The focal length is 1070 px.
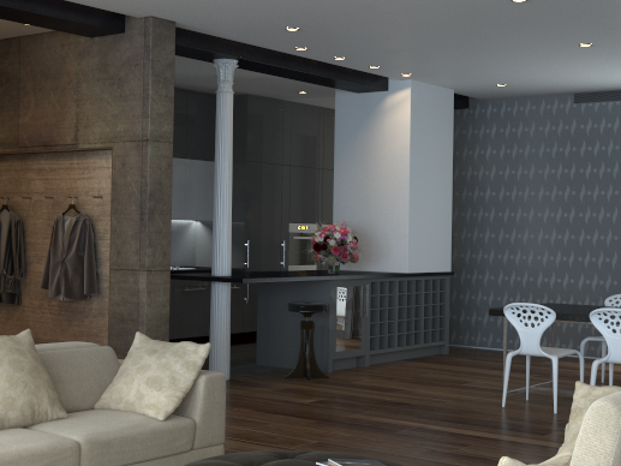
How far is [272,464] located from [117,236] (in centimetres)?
426

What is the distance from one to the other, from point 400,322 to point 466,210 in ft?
7.11

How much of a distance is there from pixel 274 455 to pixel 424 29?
4823 mm

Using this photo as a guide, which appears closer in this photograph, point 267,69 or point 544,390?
point 544,390

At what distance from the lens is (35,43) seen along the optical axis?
904 centimetres

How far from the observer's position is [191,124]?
12.5m

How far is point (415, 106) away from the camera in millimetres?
11396

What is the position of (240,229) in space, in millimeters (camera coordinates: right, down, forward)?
(-832, -36, 12700)

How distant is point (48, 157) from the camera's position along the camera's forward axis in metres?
9.07

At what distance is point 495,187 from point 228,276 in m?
4.48

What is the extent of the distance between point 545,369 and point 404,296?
1645mm

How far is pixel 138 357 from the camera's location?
5639 millimetres

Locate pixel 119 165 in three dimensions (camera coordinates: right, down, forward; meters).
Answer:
(-1.51, -0.54, 8.40)

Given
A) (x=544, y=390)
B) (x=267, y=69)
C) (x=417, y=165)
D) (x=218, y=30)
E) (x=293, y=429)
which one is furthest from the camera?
(x=417, y=165)

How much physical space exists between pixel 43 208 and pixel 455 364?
4603 millimetres

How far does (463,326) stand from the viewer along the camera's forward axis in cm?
1297

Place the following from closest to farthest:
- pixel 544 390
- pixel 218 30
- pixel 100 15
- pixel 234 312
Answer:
pixel 100 15 < pixel 218 30 < pixel 544 390 < pixel 234 312

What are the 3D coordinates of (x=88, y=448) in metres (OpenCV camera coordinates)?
(-1.02, 0.98, 4.86)

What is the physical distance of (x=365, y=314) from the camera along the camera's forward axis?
10.8 metres

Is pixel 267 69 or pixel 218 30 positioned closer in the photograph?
pixel 218 30

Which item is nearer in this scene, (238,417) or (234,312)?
(238,417)

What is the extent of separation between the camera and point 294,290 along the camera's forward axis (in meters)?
10.5

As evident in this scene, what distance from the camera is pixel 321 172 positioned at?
45.5ft
